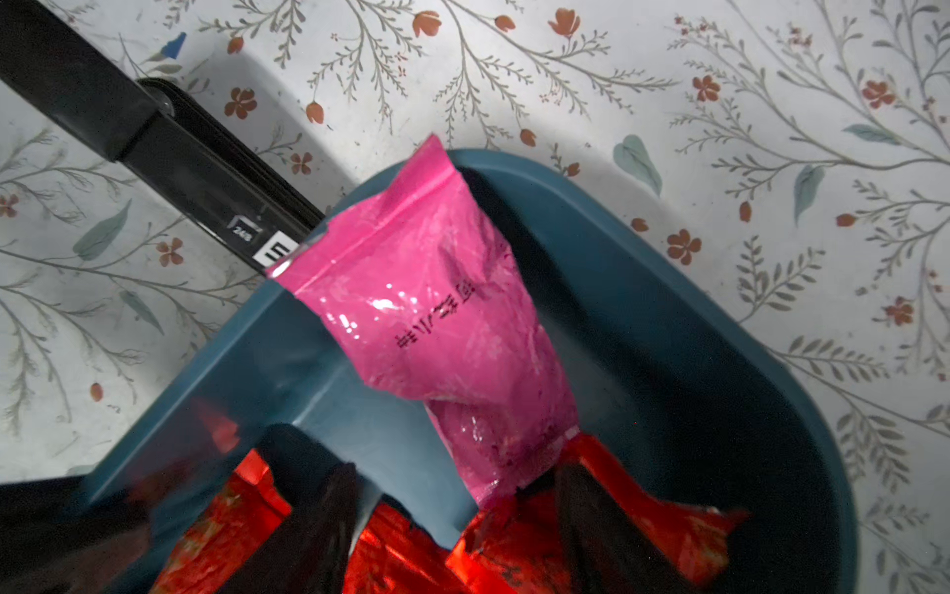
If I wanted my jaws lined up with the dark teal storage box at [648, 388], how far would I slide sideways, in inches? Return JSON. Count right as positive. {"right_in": 3.2}
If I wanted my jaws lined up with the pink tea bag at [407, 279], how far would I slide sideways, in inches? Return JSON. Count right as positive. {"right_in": -0.6}
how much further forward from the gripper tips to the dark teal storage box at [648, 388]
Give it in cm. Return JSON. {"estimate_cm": 5.0}
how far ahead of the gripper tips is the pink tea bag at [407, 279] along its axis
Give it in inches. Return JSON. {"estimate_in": 0.7}
